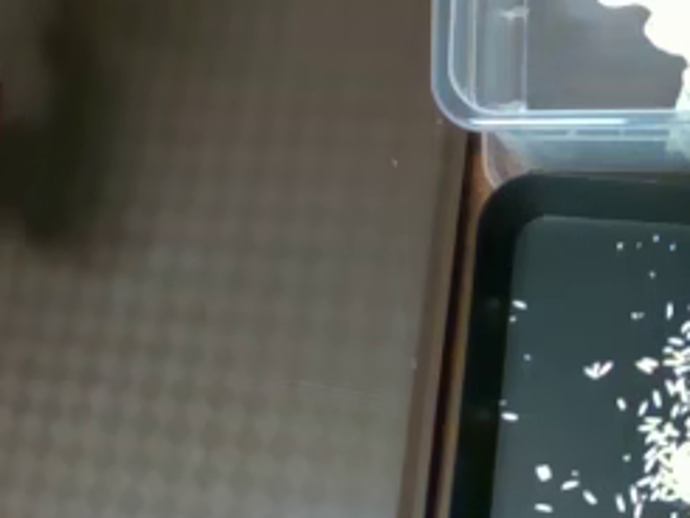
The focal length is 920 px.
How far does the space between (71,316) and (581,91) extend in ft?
0.881

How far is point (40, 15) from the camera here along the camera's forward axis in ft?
1.644

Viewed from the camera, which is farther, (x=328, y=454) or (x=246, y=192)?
(x=246, y=192)

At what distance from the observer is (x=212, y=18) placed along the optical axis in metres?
0.467

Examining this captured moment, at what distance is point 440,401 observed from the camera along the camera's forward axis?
15.66 inches

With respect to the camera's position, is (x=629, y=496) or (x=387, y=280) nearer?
(x=629, y=496)

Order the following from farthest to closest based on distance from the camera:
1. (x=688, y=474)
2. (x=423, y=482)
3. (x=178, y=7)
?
(x=178, y=7), (x=423, y=482), (x=688, y=474)

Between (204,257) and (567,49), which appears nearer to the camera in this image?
(567,49)

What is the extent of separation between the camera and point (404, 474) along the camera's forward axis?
39.8 cm

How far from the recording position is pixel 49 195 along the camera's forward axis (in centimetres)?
47.8

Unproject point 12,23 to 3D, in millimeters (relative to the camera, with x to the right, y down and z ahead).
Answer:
(-185, -132, 505)

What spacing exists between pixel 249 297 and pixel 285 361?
3.6cm

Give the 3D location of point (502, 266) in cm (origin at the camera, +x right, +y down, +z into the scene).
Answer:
(6.9, 0.2, 39.8)

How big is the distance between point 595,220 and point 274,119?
161 mm

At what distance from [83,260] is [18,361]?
59mm

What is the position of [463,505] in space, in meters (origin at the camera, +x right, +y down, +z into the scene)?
(0.049, 0.100, 0.385)

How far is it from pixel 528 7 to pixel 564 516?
0.223 meters

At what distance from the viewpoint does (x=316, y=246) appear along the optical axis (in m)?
0.428

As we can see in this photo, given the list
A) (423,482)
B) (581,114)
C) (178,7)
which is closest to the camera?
(581,114)

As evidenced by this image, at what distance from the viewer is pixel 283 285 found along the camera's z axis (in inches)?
16.93

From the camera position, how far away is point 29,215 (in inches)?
18.89

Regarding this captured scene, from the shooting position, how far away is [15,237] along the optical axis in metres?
0.480
